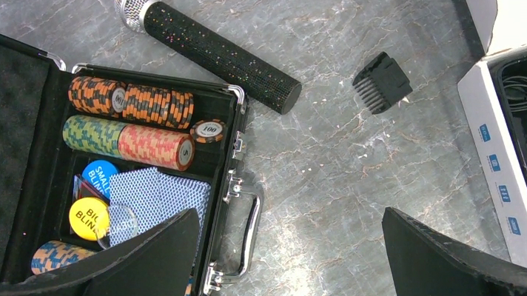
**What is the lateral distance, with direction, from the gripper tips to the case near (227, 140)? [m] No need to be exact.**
left by 0.06

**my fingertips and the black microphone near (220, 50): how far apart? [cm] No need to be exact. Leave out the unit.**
25

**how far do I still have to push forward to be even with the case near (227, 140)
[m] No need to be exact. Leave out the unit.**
0.15

